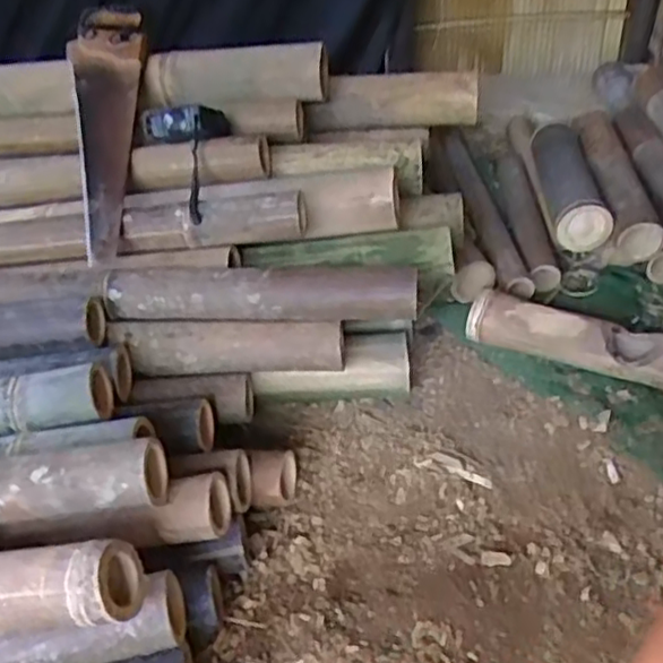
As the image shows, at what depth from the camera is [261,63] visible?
3.309 feet

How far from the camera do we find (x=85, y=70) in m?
1.02

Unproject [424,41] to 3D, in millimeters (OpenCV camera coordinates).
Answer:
(244, -758, 1903)

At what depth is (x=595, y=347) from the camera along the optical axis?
34.88 inches

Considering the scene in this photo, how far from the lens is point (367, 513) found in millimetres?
791

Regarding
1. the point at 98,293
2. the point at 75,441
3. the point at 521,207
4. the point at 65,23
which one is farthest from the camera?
the point at 65,23

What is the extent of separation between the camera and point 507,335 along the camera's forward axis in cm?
92.0

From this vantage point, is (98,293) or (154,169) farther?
(154,169)

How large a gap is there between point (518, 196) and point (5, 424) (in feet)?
2.77

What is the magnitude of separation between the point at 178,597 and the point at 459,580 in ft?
0.90

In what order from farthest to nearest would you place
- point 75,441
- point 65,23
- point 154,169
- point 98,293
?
point 65,23 > point 154,169 > point 98,293 > point 75,441

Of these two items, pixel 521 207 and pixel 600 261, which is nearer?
pixel 600 261

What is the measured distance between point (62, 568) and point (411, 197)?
629 mm

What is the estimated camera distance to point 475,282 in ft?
3.26

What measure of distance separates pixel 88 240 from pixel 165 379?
0.19 metres

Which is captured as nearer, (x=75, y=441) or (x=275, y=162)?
(x=75, y=441)

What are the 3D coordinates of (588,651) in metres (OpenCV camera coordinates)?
(0.226, 0.281, 0.649)

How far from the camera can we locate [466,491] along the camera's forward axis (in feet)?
2.61

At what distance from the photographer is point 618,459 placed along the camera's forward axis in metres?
0.81

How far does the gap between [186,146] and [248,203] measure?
0.420 feet

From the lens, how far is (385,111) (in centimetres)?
110.5

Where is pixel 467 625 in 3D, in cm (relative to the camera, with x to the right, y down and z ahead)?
(12.6, 27.2, 68.3)

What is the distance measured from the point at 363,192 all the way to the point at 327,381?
0.24m
